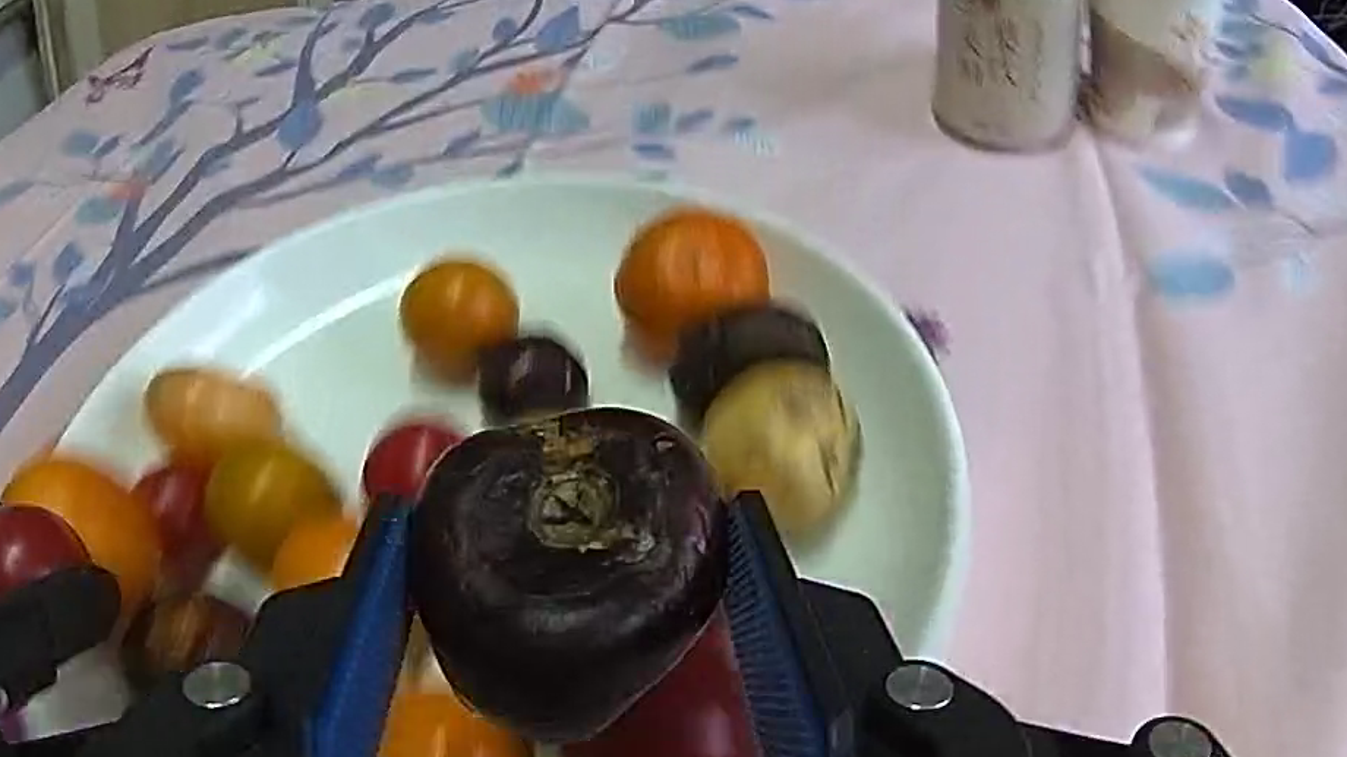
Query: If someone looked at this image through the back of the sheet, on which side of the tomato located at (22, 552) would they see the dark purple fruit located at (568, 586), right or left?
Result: Left.
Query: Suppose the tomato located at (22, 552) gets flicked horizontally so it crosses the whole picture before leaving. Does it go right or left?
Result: Right.
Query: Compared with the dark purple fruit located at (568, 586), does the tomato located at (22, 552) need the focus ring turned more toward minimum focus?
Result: No.
